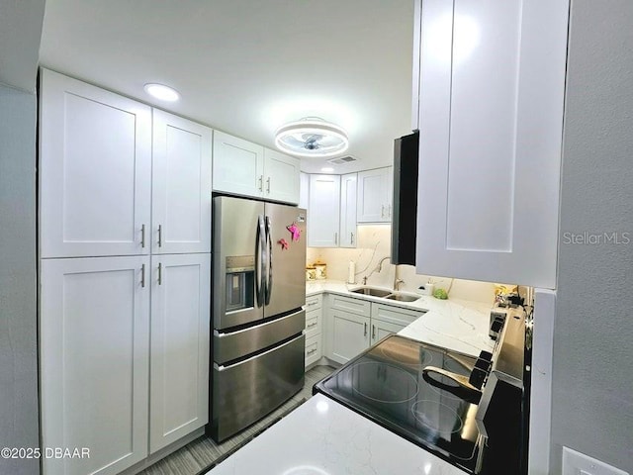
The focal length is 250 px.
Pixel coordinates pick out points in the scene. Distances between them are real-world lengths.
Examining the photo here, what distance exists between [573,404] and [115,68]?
6.40 feet

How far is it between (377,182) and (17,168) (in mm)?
2668

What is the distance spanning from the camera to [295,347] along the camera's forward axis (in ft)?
7.77

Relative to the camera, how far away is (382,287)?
3137mm

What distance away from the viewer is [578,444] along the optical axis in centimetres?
46

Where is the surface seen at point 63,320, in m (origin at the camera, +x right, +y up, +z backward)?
(-1.26, -0.41, -1.26)

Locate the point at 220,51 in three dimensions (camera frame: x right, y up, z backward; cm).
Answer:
(-41, 79, -108)

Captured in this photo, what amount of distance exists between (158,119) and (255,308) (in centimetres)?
146

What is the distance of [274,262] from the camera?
2.16 metres

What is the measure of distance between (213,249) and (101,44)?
1224mm

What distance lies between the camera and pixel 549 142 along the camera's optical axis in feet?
1.51

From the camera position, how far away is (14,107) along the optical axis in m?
0.80

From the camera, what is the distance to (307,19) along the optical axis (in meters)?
0.91

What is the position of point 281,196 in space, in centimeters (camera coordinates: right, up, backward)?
(-33, 39, -237)

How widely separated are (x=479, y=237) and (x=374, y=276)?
2.77m

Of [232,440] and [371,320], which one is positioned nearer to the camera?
[232,440]

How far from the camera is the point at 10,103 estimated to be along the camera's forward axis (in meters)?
0.79

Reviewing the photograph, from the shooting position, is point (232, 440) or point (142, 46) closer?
point (142, 46)

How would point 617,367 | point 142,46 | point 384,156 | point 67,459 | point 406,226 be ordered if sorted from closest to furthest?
point 617,367 → point 406,226 → point 142,46 → point 67,459 → point 384,156

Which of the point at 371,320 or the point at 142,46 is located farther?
the point at 371,320

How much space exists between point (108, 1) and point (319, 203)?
245cm

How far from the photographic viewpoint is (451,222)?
1.88 ft

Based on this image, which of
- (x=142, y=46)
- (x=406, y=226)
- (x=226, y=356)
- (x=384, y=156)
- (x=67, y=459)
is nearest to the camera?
(x=406, y=226)
